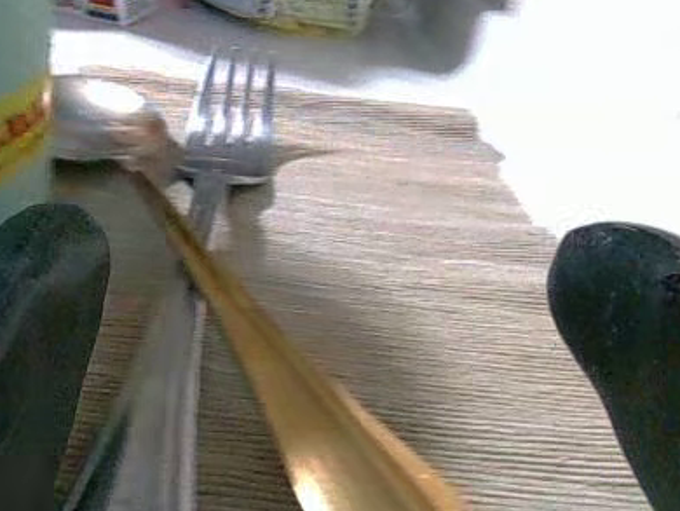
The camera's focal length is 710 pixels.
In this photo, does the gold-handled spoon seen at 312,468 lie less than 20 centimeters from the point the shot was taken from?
Yes
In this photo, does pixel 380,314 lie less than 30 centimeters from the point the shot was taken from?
Yes
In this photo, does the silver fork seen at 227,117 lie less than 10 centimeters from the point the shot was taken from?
No
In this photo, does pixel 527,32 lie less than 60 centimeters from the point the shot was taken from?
Yes
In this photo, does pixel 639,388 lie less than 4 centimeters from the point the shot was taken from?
No
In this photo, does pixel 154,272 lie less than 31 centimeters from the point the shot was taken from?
Yes
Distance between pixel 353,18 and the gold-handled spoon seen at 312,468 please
~33.5 centimeters
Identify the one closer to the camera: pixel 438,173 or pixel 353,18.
Pixel 438,173
